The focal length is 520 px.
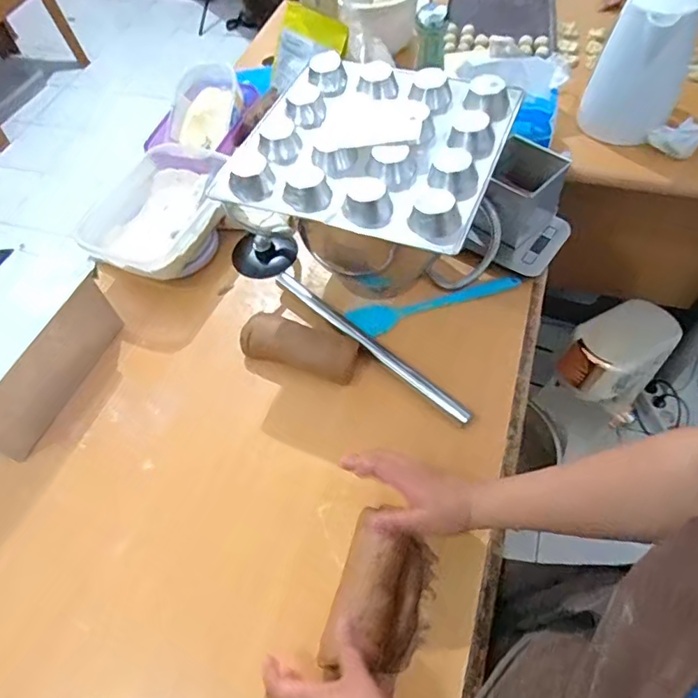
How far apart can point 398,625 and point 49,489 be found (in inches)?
17.94

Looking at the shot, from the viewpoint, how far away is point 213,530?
2.068 ft

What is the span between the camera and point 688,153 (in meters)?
0.876

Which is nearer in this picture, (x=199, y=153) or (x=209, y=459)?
(x=209, y=459)

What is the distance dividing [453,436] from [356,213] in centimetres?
29.4

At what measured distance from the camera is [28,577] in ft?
1.969

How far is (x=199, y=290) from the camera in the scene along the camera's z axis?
0.812 m

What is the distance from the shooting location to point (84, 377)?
28.73 inches

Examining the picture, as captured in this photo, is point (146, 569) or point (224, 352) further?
point (224, 352)

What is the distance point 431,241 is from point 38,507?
56.8 cm

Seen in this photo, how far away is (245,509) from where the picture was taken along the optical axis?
0.638 metres

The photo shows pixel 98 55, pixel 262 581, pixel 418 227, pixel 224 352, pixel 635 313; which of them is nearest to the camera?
pixel 418 227

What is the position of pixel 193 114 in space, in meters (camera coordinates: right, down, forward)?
(-0.285, -0.430, 0.959)

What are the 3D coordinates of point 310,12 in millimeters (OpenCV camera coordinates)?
(-62, -540, 840)

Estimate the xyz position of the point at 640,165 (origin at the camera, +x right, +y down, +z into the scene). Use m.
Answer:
(0.491, -0.310, 0.882)

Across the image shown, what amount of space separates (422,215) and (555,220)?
0.361 m

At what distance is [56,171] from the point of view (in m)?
2.267

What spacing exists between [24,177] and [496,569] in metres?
2.401

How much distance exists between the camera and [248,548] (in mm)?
618

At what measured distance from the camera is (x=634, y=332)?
115.6cm

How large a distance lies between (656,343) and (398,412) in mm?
792

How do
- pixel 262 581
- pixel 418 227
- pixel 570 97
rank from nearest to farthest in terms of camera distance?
pixel 418 227 → pixel 262 581 → pixel 570 97

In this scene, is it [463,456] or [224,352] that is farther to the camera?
[224,352]
